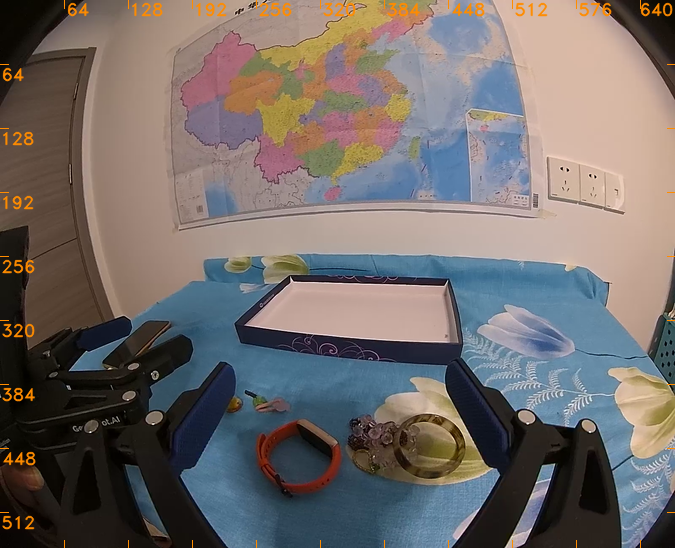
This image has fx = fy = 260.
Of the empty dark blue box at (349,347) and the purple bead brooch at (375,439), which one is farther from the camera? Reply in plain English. The empty dark blue box is more distant.
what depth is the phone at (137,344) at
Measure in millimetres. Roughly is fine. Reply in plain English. Estimated at 339mm.
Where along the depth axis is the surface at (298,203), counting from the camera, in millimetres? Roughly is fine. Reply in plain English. Around 539mm.
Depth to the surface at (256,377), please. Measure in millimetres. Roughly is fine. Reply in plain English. It's about 283mm away.
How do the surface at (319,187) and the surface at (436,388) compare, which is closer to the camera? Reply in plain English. The surface at (436,388) is in front.
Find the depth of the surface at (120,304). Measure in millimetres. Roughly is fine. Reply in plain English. Depth: 1015mm.
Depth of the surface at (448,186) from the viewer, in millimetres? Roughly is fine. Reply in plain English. I'd say 436mm.
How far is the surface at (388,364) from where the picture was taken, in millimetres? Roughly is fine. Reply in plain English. It's 287mm away.
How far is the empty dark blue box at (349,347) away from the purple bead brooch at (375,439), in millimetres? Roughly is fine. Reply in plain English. It comes to 126mm.
